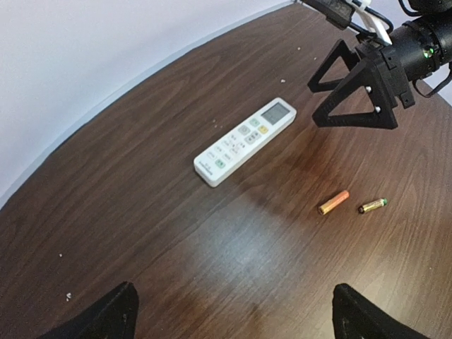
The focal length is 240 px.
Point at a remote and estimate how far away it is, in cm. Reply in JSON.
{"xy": [217, 162], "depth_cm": 25.7}
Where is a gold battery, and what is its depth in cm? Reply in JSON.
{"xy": [378, 203], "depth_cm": 26.1}
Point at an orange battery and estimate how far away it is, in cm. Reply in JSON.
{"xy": [332, 204], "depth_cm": 25.7}
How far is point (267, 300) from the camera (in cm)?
21.7
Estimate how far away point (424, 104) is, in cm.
37.3
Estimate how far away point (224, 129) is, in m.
0.301
